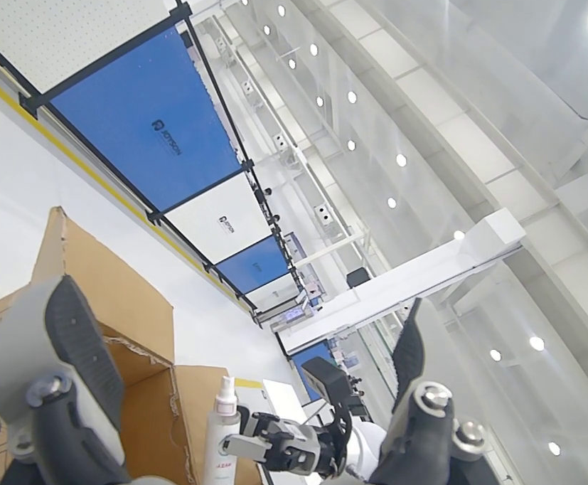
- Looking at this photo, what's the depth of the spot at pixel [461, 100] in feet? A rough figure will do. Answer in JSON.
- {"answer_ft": 21}
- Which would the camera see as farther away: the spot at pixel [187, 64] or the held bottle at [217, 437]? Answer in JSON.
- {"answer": "spot at pixel [187, 64]"}
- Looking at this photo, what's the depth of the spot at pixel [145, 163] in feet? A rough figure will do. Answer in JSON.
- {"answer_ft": 9}
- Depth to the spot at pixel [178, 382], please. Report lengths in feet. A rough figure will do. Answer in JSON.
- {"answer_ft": 2}
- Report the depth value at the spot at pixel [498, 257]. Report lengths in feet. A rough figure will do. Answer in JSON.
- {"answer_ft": 18}
